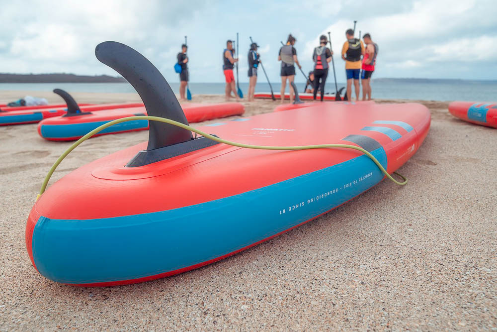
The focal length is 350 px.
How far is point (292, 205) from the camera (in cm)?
220.8
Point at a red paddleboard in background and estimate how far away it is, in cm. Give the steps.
Pixel: (102, 117)
Edge pixels: (38, 129), (243, 108)
Span in pixels = √((243 − 38)² + (129 − 108)²) = 206 px
True span ≈ 261.7 cm
Distance from the camera = focal length × true span / span in pixels = 350 × 261.7 / 206 = 444.6 cm
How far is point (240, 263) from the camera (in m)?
2.180
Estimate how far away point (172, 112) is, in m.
2.262
